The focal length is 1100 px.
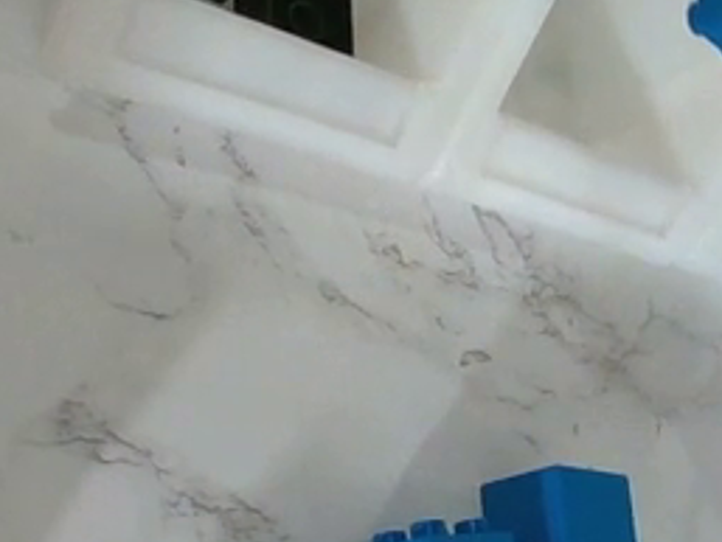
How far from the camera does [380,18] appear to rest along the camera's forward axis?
0.345m

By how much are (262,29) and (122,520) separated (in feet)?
0.426

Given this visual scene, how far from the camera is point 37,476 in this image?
0.253m

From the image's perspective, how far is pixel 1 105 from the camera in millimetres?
283

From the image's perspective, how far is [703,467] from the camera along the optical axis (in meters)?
0.420

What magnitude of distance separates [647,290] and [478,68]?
155 mm

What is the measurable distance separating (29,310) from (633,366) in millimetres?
235

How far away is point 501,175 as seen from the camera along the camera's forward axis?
0.345 metres

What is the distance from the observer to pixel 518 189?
352mm

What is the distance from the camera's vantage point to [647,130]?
0.411 m

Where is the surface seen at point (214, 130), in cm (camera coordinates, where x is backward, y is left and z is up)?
(-32.6, 4.4, 4.1)

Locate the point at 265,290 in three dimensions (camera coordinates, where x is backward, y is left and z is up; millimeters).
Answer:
(-317, 28, -6)

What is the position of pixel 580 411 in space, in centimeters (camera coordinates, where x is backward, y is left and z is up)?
(-38.6, -7.5, -4.9)

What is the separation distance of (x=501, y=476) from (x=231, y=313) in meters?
0.106

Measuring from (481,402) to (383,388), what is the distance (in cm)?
4.1

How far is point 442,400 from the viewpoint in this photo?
1.135 feet

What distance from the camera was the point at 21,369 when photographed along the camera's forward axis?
0.260 m
